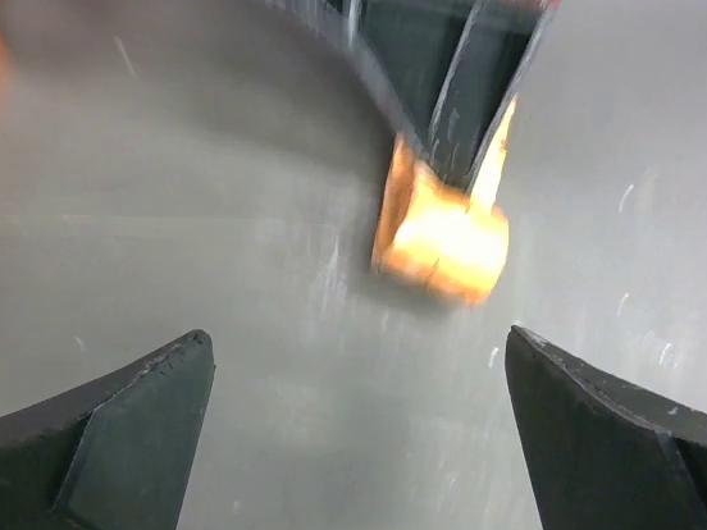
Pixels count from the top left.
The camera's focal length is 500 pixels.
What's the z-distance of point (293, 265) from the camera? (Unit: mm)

Around 208 mm.

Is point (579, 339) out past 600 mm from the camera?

No.

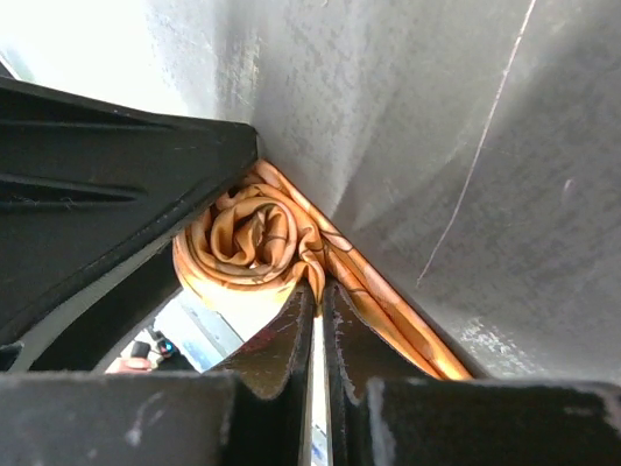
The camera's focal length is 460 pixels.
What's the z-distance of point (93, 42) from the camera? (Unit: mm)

Around 196 mm.

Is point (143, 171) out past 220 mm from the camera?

No.

